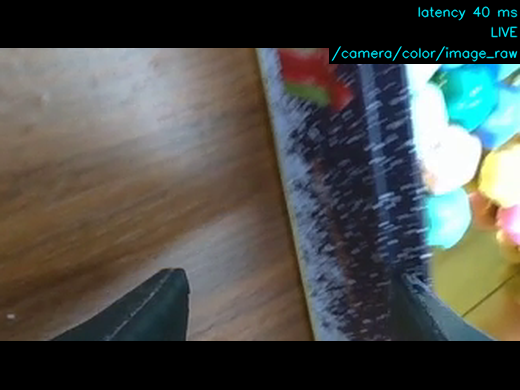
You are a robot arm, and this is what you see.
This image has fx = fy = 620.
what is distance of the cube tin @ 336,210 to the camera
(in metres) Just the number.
0.167
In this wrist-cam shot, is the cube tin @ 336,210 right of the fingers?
Yes.
